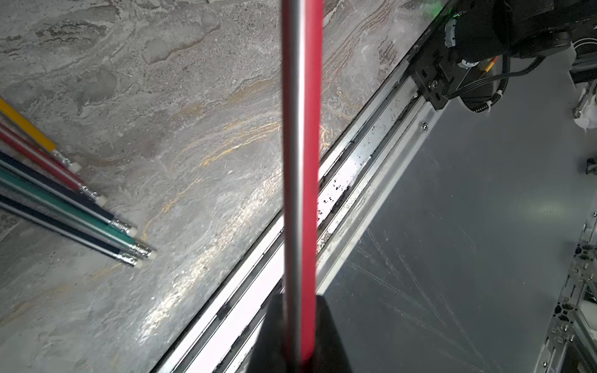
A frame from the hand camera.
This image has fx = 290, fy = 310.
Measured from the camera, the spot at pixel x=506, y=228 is 0.44m away.
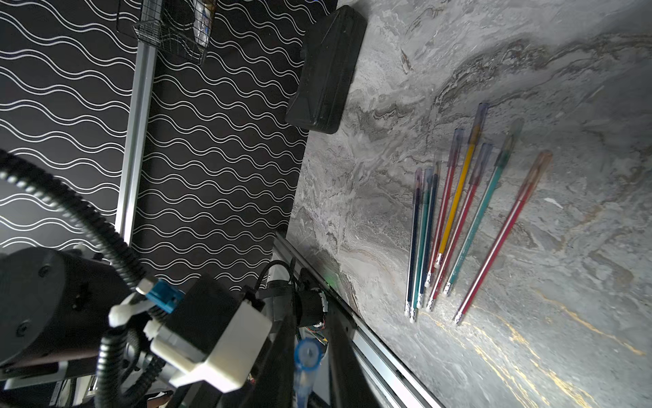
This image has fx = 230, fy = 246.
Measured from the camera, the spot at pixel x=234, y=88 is 0.59m away.
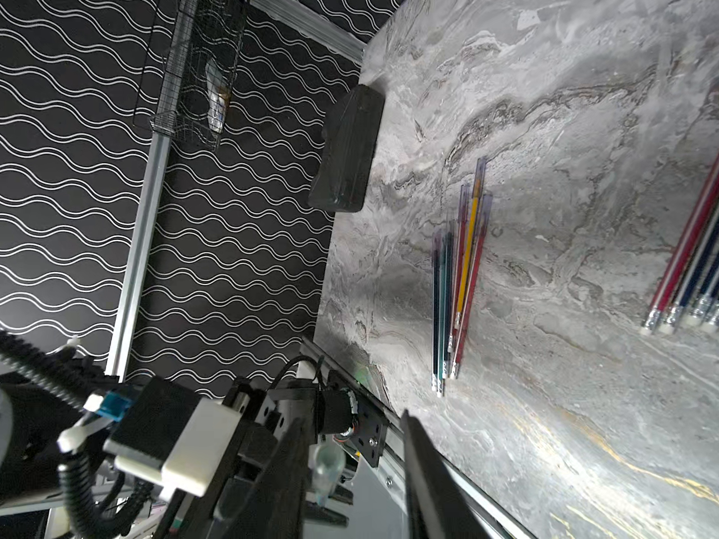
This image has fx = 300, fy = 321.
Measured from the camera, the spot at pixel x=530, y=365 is 0.28m away.
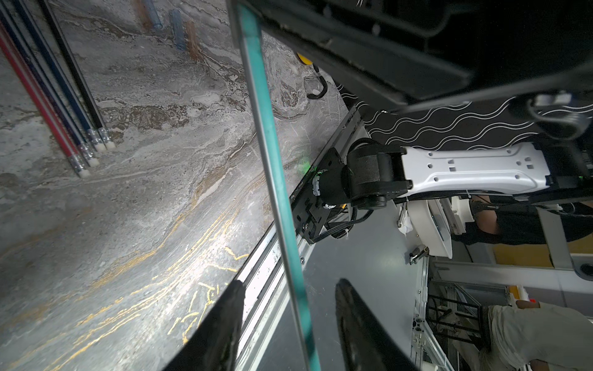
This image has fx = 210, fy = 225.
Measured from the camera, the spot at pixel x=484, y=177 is 0.28m away.
